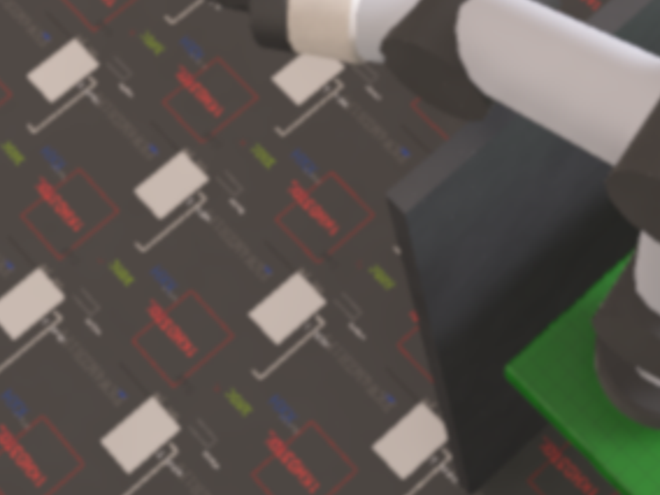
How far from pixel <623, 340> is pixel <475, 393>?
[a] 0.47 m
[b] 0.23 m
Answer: a
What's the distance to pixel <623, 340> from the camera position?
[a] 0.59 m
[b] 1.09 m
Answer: b
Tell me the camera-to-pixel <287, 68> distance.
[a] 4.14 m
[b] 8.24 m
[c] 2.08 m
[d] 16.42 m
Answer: c
